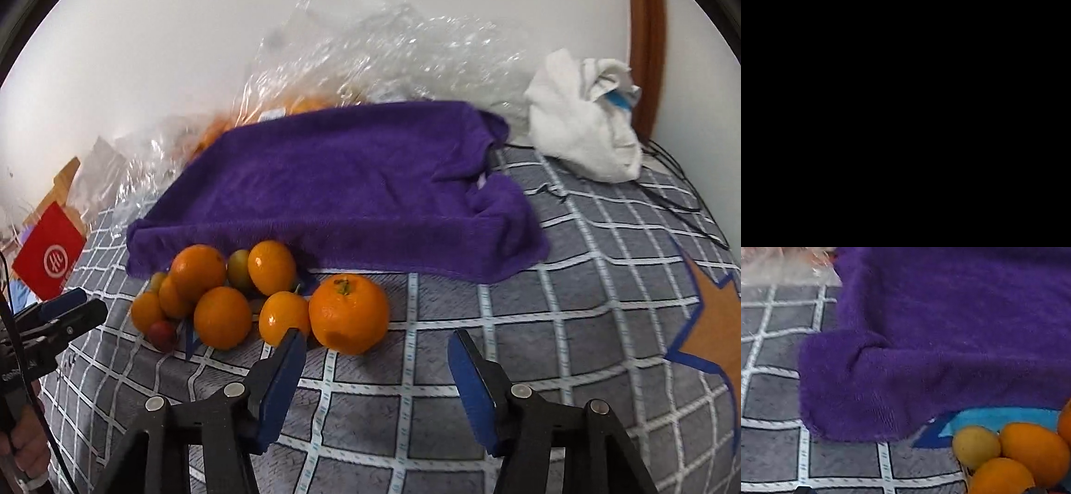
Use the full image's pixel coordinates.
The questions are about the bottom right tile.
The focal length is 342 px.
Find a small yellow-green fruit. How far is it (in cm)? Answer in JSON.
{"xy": [975, 447], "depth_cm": 17.0}
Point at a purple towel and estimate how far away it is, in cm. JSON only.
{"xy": [997, 318], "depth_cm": 26.9}
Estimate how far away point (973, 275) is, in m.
0.314
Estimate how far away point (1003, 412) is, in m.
0.207
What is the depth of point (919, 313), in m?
0.260
